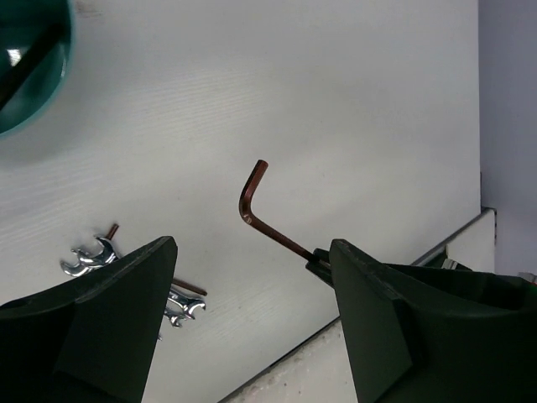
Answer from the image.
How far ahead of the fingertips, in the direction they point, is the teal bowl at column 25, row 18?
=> 168 millimeters
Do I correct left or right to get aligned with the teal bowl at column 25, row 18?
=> left
